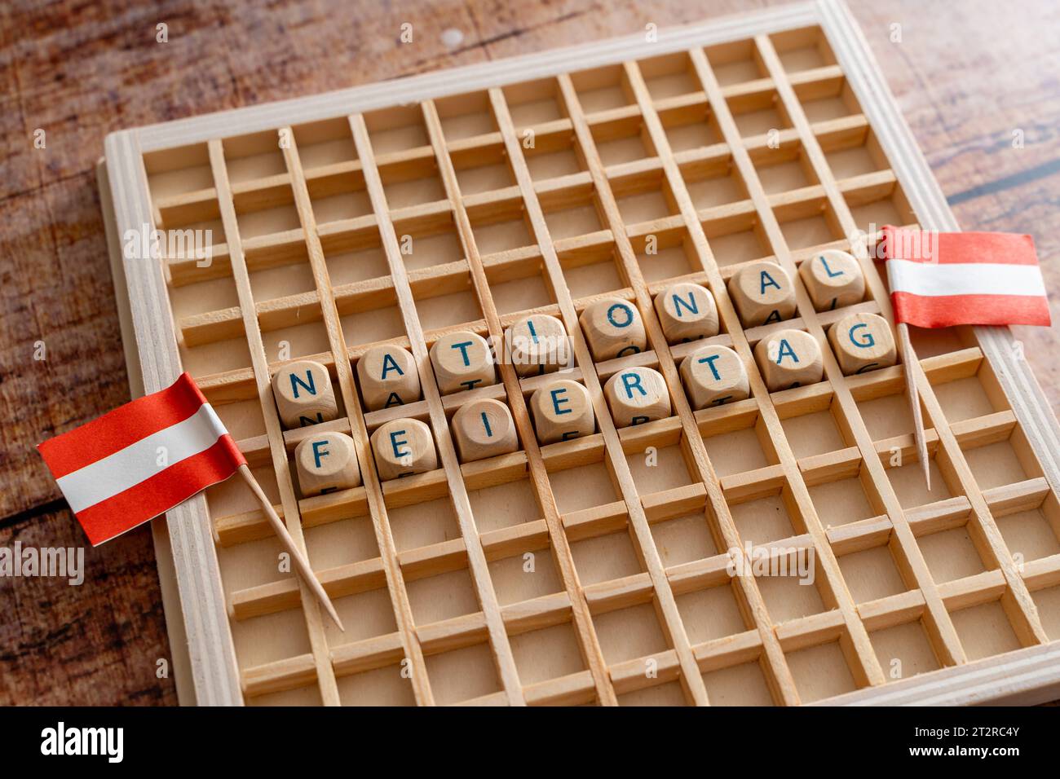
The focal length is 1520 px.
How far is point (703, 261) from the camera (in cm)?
28.8
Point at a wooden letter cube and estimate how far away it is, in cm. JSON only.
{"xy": [788, 359], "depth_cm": 27.5}
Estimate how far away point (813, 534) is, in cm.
26.4
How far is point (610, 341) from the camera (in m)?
0.28
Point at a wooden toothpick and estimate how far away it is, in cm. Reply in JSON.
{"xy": [290, 546], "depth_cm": 26.1}
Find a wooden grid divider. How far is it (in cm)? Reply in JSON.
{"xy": [742, 349], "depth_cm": 28.0}
